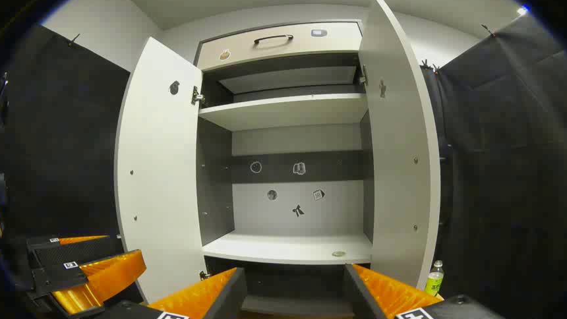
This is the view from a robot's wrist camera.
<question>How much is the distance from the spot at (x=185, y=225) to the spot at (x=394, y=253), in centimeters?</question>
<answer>~48.2 centimeters.</answer>
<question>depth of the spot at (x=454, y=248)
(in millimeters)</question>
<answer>~791 millimeters.</answer>
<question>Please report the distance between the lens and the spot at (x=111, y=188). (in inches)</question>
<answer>~36.3 inches.</answer>
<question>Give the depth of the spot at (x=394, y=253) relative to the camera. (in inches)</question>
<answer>~11.3 inches.</answer>
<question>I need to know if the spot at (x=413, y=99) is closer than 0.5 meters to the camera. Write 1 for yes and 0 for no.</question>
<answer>1</answer>
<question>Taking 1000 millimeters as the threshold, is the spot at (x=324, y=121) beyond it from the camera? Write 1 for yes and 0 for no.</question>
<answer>0</answer>
